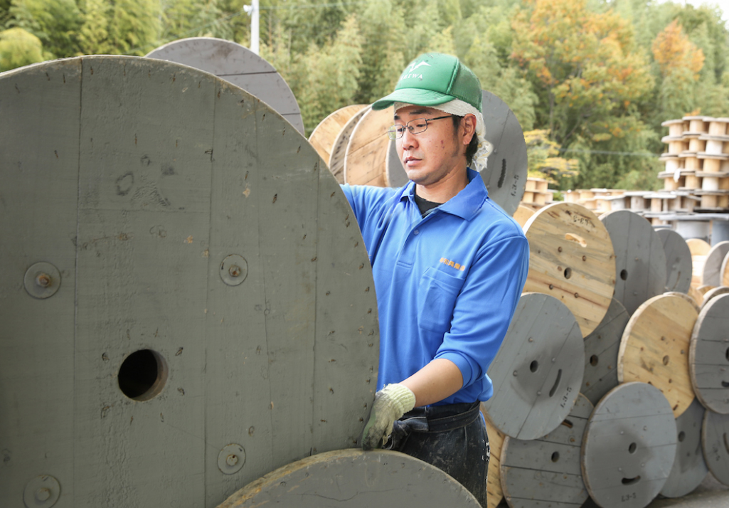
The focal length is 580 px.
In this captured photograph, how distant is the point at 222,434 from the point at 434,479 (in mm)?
384

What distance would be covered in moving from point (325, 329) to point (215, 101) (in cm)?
41

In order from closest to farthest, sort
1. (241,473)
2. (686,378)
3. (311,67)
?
(241,473) → (686,378) → (311,67)

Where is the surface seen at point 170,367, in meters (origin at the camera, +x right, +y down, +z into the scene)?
(-0.29, 0.17, 0.87)

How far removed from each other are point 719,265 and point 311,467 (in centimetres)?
616

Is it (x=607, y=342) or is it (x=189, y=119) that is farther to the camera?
(x=607, y=342)

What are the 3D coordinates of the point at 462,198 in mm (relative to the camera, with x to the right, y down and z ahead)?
(251, -141, 1476)

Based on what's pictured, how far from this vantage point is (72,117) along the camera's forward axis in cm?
77

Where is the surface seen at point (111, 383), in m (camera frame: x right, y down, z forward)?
(-0.36, 0.18, 0.84)

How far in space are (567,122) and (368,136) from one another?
2691 centimetres

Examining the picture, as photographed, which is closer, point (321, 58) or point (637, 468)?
point (637, 468)

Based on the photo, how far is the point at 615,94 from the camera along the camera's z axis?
2581 centimetres

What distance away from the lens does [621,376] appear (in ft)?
11.6

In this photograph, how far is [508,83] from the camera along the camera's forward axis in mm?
24710

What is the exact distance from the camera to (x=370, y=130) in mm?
3084

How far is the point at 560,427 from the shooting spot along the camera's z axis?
3352mm

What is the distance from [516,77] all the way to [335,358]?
27809 mm

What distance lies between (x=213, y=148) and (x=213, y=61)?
197 cm

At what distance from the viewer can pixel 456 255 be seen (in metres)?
1.39

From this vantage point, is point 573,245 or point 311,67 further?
point 311,67

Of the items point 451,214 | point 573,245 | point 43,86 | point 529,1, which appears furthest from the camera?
point 529,1

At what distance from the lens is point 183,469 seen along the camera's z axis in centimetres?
89

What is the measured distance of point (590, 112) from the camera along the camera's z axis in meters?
26.9
